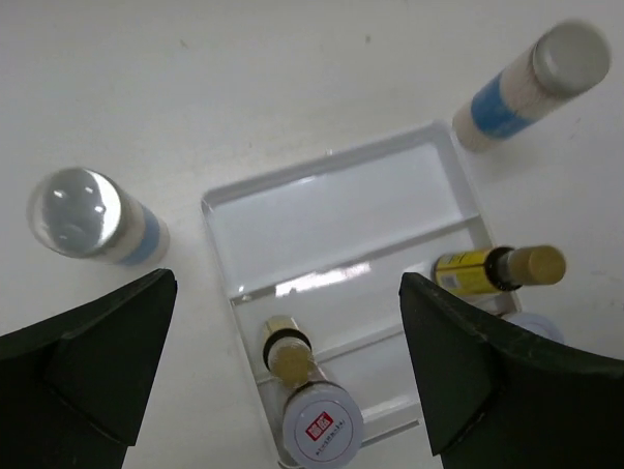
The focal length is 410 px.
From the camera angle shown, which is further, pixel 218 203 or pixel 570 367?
pixel 218 203

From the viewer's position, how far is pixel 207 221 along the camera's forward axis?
0.409 m

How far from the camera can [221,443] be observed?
38.6 cm

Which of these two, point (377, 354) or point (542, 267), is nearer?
point (542, 267)

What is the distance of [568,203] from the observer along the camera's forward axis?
0.472m

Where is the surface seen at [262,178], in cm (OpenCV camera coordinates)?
(-5.1, -5.7, 41.2)

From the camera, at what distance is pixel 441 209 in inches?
17.49

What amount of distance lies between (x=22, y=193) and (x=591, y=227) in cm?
61.5

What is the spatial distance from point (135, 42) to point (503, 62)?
1.384 ft

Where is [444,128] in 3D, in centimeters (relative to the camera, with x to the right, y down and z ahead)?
(14.9, -11.9, 46.0)

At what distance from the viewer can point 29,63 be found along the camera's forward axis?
1.339ft

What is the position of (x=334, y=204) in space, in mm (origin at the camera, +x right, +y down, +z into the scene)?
(24, -31, 429)

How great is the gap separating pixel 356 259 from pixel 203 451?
239mm

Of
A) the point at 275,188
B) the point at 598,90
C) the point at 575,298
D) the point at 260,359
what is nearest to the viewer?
the point at 260,359

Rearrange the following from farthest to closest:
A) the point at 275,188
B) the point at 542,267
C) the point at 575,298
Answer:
the point at 575,298 → the point at 275,188 → the point at 542,267

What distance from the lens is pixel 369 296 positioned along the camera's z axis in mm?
420

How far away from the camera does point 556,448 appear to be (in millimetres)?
63

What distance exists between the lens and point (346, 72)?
45.6 cm

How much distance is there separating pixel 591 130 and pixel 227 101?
0.428m

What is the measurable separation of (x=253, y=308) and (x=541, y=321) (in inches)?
10.09

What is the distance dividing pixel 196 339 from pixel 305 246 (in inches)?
5.59

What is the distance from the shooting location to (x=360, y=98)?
455mm

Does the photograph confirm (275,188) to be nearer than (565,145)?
Yes
